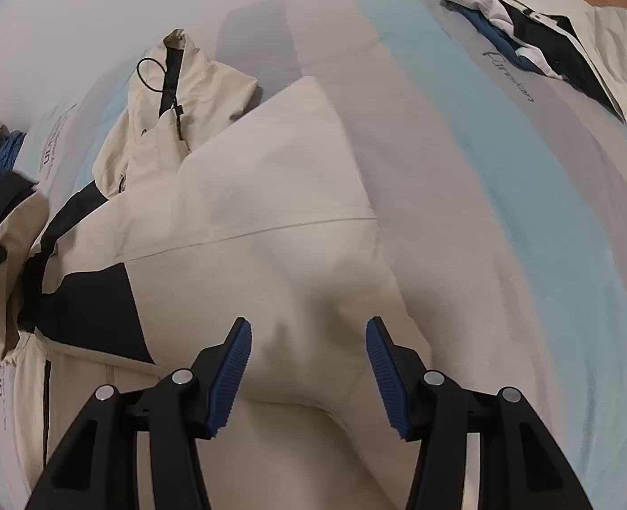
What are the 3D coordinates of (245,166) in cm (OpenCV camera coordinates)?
(-4.6, -5.9, 17.4)

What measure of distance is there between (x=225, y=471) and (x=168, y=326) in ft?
0.391

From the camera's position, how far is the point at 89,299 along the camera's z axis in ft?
0.674

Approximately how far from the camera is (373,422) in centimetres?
13.5

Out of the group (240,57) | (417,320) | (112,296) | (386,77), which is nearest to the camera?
(417,320)

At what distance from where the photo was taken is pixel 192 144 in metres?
0.267

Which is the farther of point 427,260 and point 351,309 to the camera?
point 427,260

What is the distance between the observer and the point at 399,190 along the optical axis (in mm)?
220

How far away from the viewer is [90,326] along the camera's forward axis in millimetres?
196

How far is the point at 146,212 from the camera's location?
8.89 inches

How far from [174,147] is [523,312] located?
1.172 feet

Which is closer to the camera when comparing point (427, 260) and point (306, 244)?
point (306, 244)

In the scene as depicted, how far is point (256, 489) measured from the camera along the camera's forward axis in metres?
0.135

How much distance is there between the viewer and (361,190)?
0.490 feet

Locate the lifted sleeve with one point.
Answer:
(14, 233)

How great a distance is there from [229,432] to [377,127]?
0.301m

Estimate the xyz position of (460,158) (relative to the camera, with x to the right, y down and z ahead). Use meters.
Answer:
(0.143, -0.094, 0.228)

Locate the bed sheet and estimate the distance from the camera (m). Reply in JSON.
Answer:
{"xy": [506, 189], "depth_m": 0.206}

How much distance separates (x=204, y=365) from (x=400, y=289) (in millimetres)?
143
